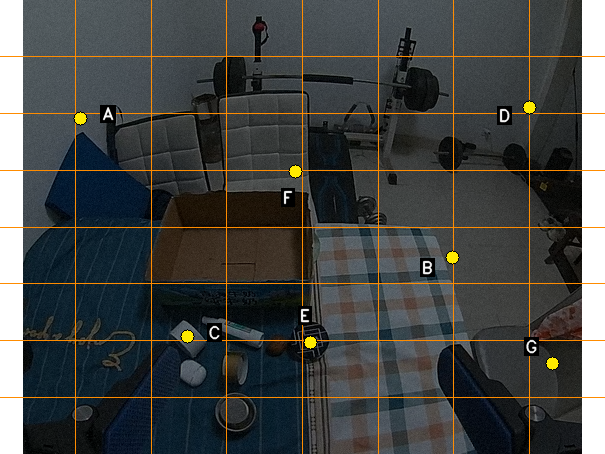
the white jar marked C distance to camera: 50 cm
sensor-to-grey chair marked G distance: 72 cm
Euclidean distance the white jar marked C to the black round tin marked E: 22 cm
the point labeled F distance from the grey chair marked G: 132 cm
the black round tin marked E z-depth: 53 cm
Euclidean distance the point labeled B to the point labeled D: 182 cm
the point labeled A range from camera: 82 cm
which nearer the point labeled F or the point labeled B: the point labeled F
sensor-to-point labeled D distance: 209 cm
